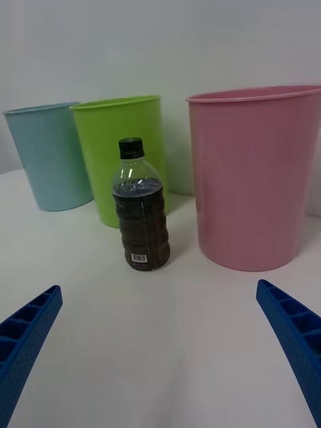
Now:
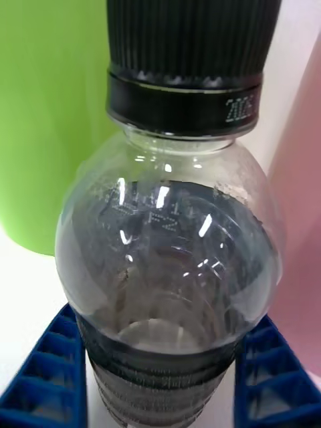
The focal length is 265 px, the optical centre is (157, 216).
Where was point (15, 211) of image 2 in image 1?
[106, 205]
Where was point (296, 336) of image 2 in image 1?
[207, 245]
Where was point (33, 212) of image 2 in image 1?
[113, 205]
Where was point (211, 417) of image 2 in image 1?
[167, 271]
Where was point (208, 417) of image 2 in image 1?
[166, 271]
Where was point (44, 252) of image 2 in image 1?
[116, 226]
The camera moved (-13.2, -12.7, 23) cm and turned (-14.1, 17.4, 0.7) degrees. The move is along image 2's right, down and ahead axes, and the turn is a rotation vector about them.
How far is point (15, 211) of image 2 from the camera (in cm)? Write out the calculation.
Match in image 1: (106, 205)
Lens distortion: small
Corrected for the turn = (106, 205) rotated by (14.1, -17.4, -0.7) degrees = (9, 133)
Shift in y = 133 - 211 = -78 px
Pixels from centre = 133 - 216 = -83 px
Depth = (focal length * move down - pixels from centre * move ahead) / shift = (265 * (-12.7) - (-83) * 23) / (-78) = (-3365.5 - (-1909)) / (-78) = -1456.5 / (-78) = 18.7 cm
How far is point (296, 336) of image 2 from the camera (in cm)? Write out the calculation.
Match in image 1: (207, 245)
Lens distortion: small
Corrected for the turn = (207, 245) rotated by (14.1, -17.4, -0.7) degrees = (125, 179)
Shift in x = 125 - 296 = -171 px
Pixels from centre = 125 - 157 = -32 px
Depth = (focal length * move right - pixels from centre * move ahead) / shift = (265 * (-13.2) - (-32) * 23) / (-171) = (-3498 - (-736)) / (-171) = -2762 / (-171) = 16.2 cm
